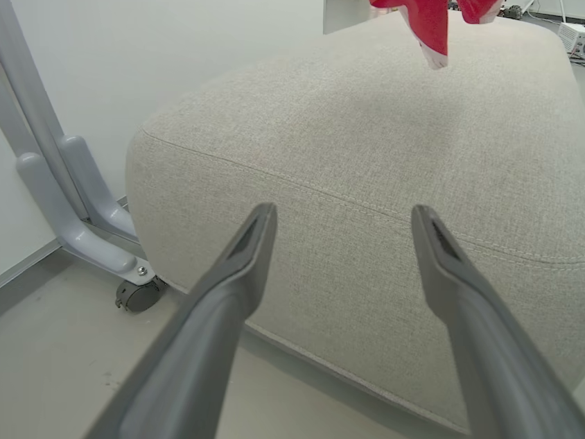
Input: what is distance between the caster at (136, 293) and the grey metal frame leg at (63, 179)
Output: roughly 229 mm
Input: Are the camera and the caster at (136, 293) separated by more than 300 mm? Write 1 for yes and 0 for no.
Output: 1
Input: Estimate how far from the lens the spot at pixel (318, 268) is.
Output: roughly 314 mm
Input: Which is farther out, the spot at pixel (488, 54) or the grey metal frame leg at (63, 179)?
Output: the grey metal frame leg at (63, 179)
Input: If I'm looking through this camera, how far away is the spot at pixel (75, 168)?
Output: roughly 612 mm
Input: What's the camera depth reading for the spot at pixel (553, 347)?
Output: roughly 246 mm
Input: Which is farther from the spot the photo was taken from, the spot at pixel (507, 357) or the spot at pixel (141, 166)?
Output: the spot at pixel (141, 166)
Input: How much is the distance from the spot at pixel (553, 347) to the spot at pixel (75, 168)?
Output: roughly 704 mm
